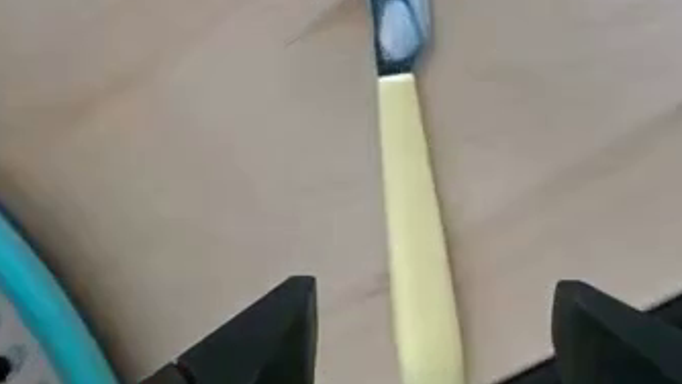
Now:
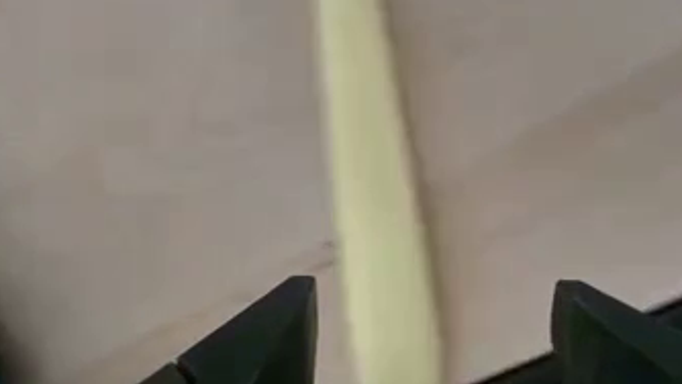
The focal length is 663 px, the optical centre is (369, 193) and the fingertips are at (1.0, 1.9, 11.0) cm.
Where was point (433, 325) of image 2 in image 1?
[457, 336]
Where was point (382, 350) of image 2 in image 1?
[420, 359]
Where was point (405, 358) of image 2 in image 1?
[436, 365]
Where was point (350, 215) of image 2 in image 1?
[398, 251]
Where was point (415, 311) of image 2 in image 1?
[443, 325]
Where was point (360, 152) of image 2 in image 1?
[408, 207]
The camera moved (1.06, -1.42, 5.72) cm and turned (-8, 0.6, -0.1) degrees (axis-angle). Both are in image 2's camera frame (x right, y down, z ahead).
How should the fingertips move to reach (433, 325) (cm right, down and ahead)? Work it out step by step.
In image 1: (457, 336)
Lens distortion: small
Corrected for the turn = (457, 336) rotated by (8, -0.6, 0.1) degrees = (448, 241)
Shift in y = 241 − 325 = -84 px
Pixels from centre = 241 − 193 = 48 px
Depth = (focal length × move down − pixels from centre × move ahead) ÷ shift = (663 × (-1.42) − 48 × 5.72) ÷ (-84) = (-941.46 − 274.56) ÷ (-84) = -1216.02 ÷ (-84) = 14.5 cm
Right of the camera = (x − centre x) × depth ÷ focal length = (433 − 369) × 14.5 ÷ 663 = 1.4 cm
Down from the camera = (y − centre y) × depth ÷ focal length = (325 − 193) × 14.5 ÷ 663 = 2.9 cm
Offset = (right, down, depth) − fingertips = (1.4, 2.9, 14.5) − (1.0, 1.9, 11.0) = (0.4, 1.0, 3.5) cm
Between the fingers? no
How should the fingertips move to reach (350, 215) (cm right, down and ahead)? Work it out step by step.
In image 1: (398, 251)
Lens distortion: small
Corrected for the turn = (398, 251) rotated by (8, -0.6, 0.1) degrees = (391, 158)
Shift in y = 158 − 215 = -57 px
Pixels from centre = 158 − 193 = -35 px
Depth = (focal length × move down − pixels from centre × move ahead) ÷ shift = (663 × (-1.42) − (-35) × 5.72) ÷ (-57) = (-941.46 − (-200.2)) ÷ (-57) = -741.26 ÷ (-57) = 13.0 cm
Right of the camera = (x − centre x) × depth ÷ focal length = (350 − 369) × 13.0 ÷ 663 = -0.4 cm
Down from the camera = (y − centre y) × depth ÷ focal length = (215 − 193) × 13.0 ÷ 663 = 0.4 cm
Offset = (right, down, depth) − fingertips = (-0.4, 0.4, 13.0) − (1.0, 1.9, 11.0) = (-1.4, -1.5, 2.0) cm
Between the fingers? no
